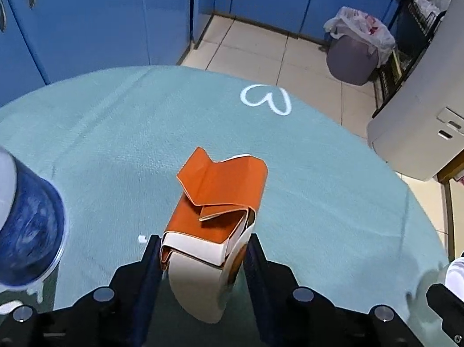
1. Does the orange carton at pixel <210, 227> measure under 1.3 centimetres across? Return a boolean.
False
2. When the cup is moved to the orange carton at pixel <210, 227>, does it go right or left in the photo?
Right
